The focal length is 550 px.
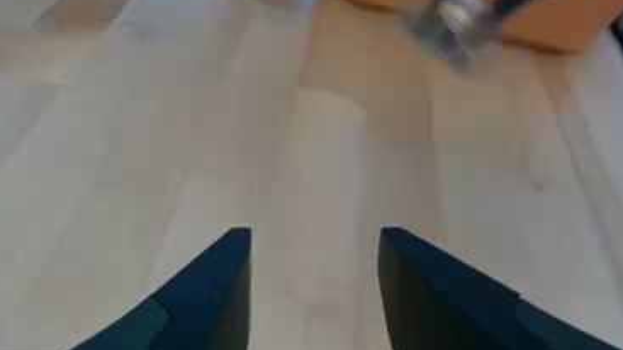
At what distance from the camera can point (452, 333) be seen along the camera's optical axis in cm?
7.6

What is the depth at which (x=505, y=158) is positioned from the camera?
36.6 cm

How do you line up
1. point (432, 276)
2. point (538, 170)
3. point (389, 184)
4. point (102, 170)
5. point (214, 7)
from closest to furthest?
point (432, 276) < point (102, 170) < point (389, 184) < point (538, 170) < point (214, 7)

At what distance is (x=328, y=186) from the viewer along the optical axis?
1.023ft

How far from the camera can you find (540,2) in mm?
443

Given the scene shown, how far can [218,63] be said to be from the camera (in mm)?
370

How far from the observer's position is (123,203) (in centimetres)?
27.1

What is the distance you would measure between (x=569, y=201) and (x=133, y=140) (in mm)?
264

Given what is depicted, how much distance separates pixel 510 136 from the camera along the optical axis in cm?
38.4

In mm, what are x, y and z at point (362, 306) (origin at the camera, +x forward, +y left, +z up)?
(261, -23, -61)

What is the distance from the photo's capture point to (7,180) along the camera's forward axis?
0.263m

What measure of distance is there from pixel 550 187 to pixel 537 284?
0.271 feet

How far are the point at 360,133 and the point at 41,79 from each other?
0.201 metres

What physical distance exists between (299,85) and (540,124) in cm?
17.4

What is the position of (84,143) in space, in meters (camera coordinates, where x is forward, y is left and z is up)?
(0.292, 0.125, 0.017)

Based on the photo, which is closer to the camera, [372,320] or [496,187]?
[372,320]

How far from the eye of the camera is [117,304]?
232 mm

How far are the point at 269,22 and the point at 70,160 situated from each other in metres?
0.203

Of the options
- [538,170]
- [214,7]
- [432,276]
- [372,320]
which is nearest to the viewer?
[432,276]

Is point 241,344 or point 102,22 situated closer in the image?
point 241,344

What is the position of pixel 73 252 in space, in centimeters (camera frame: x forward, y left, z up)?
(24.4, 10.9, -3.5)

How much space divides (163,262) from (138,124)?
0.318 ft
